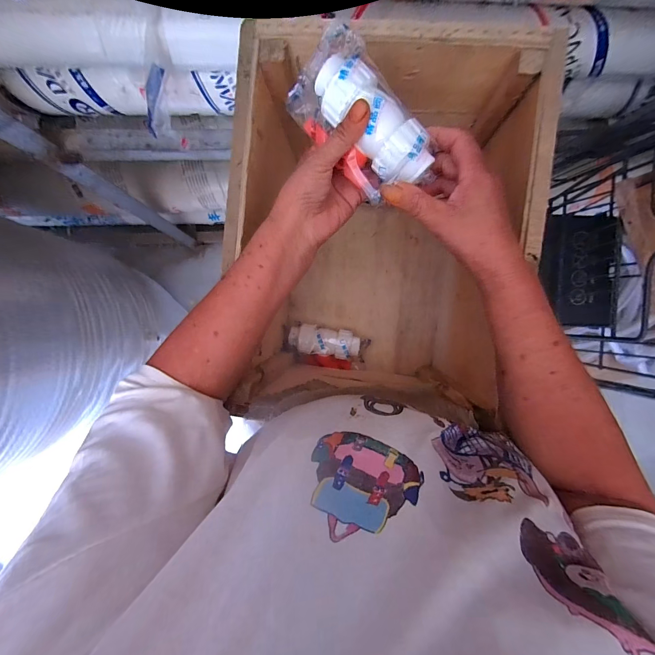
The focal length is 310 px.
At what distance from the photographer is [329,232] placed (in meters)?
0.30

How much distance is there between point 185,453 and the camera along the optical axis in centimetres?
20.9

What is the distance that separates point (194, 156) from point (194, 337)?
0.44 m

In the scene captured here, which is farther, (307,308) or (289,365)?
(307,308)

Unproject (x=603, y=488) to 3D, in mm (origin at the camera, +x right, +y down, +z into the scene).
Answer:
(212, 124, 235)

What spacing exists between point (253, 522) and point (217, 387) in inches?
5.92

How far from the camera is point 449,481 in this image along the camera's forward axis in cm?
21.0

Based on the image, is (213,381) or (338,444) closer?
(338,444)

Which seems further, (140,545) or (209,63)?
(209,63)

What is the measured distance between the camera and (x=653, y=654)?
0.13m

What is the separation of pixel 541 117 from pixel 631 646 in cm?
37.3

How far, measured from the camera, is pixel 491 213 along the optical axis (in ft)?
0.80

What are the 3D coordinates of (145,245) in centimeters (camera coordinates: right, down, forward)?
(-73.4, -33.0, 123.9)

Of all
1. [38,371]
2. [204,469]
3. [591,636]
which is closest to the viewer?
[591,636]

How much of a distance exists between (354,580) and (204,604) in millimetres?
62

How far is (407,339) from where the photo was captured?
0.56 m

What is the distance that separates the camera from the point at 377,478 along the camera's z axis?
189 millimetres

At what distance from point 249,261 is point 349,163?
0.424ft

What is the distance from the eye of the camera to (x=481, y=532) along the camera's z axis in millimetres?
167

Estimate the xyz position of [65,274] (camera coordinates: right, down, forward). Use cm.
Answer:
(-54.5, -11.1, 63.8)

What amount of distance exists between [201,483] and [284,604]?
0.320 ft

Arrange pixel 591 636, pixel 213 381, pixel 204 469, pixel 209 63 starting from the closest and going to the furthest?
pixel 591 636
pixel 204 469
pixel 213 381
pixel 209 63

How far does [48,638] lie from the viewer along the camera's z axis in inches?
4.39
